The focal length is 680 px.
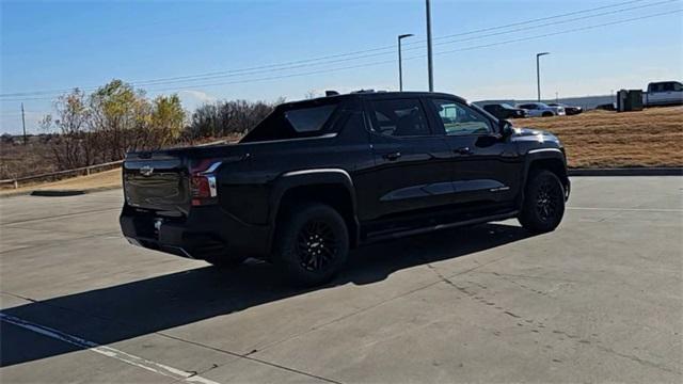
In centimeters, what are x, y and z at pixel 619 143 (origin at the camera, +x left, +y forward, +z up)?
(-903, 2198, 158)

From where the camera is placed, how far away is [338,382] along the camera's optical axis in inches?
163

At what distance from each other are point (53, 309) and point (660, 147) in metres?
18.2

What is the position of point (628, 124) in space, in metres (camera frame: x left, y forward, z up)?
(-10.83, 25.58, 2.56)

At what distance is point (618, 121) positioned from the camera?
2755 centimetres

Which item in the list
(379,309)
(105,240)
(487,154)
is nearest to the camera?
(379,309)

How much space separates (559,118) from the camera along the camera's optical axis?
33.8m

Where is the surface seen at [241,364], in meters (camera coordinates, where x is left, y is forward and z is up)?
(0.68, 4.58, -1.17)

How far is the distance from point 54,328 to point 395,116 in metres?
4.00

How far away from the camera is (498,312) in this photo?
5438mm

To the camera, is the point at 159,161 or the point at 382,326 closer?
the point at 382,326

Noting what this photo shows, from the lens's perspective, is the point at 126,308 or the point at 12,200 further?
the point at 12,200

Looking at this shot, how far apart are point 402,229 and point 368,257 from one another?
0.91 metres

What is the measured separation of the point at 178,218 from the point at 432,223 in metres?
2.89

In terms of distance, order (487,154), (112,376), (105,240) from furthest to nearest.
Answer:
(105,240) > (487,154) > (112,376)

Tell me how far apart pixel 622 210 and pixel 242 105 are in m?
49.0

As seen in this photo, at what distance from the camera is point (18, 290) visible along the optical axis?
7445mm

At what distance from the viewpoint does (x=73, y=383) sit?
14.4 ft

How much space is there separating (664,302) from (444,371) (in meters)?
2.35

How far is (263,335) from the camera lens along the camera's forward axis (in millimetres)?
5172

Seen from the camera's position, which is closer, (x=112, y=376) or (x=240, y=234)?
(x=112, y=376)

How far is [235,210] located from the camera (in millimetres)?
6031

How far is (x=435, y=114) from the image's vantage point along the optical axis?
780 centimetres
